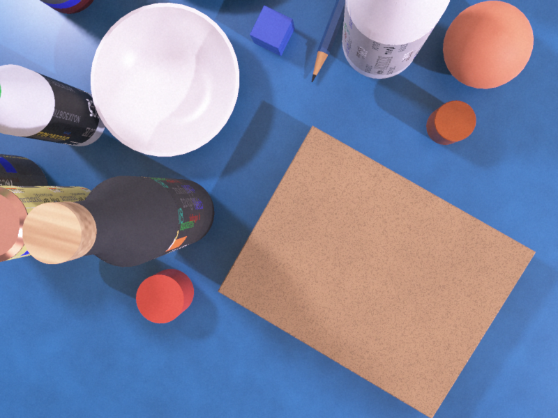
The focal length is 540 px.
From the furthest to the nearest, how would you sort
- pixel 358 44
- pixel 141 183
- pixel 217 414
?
pixel 217 414 → pixel 358 44 → pixel 141 183

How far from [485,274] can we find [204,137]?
25.6cm

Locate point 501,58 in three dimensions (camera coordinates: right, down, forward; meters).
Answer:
(0.165, -0.112, 0.400)

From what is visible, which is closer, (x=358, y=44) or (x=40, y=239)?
(x=40, y=239)

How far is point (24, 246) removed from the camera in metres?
0.372

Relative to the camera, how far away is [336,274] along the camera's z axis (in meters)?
0.444

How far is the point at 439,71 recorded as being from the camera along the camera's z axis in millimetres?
465

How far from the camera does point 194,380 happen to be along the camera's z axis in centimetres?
49.6

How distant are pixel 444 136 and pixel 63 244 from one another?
299mm

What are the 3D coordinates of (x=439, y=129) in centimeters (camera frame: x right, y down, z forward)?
(12.7, -6.3, 43.0)

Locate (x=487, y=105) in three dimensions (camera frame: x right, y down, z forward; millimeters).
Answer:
(179, -89, 462)

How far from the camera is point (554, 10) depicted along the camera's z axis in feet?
1.490

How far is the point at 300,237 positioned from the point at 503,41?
0.701 feet

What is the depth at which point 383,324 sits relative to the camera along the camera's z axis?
1.450ft

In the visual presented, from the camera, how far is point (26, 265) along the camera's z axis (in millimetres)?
507

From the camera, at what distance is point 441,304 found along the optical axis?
0.437 meters

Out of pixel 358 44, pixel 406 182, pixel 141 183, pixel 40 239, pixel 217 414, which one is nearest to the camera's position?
pixel 40 239

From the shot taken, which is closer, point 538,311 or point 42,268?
point 538,311

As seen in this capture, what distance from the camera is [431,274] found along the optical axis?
1.433ft

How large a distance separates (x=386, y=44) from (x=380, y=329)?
0.224 m

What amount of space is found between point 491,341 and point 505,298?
0.057 metres

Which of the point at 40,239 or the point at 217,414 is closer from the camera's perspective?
the point at 40,239

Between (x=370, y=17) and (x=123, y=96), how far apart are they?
24.3 cm
